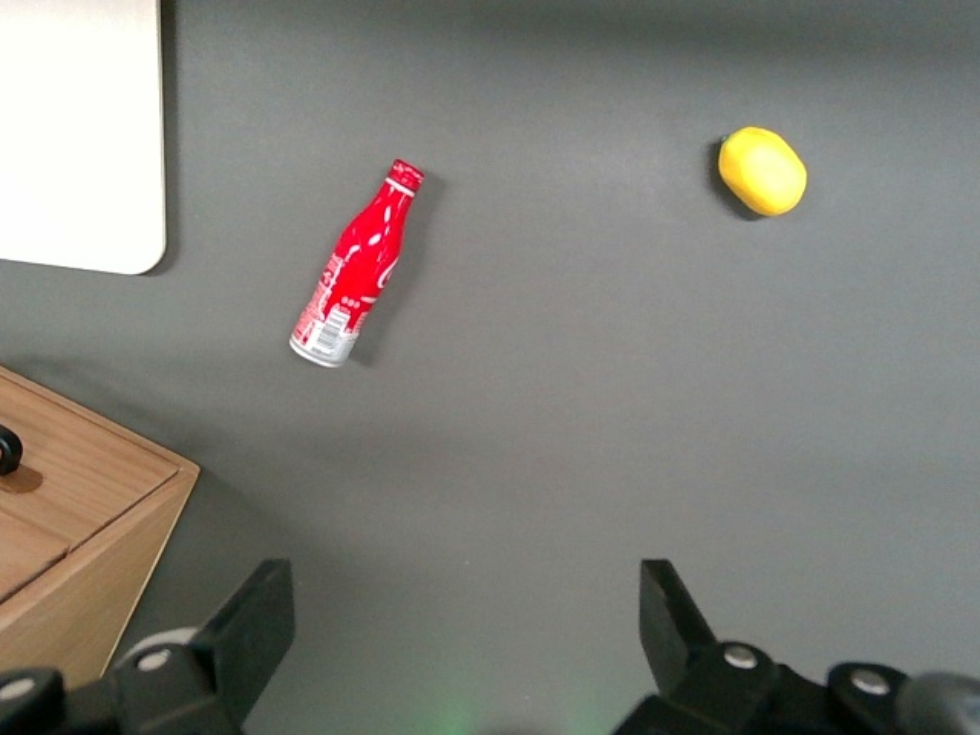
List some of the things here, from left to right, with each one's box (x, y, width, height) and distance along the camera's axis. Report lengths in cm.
1. wooden drawer box: [0, 368, 199, 318], 48.4 cm
2. white rectangular board: [0, 0, 165, 274], 51.3 cm
3. red bottle: [289, 159, 135, 209], 49.2 cm
4. yellow lemon: [718, 127, 89, 89], 48.3 cm

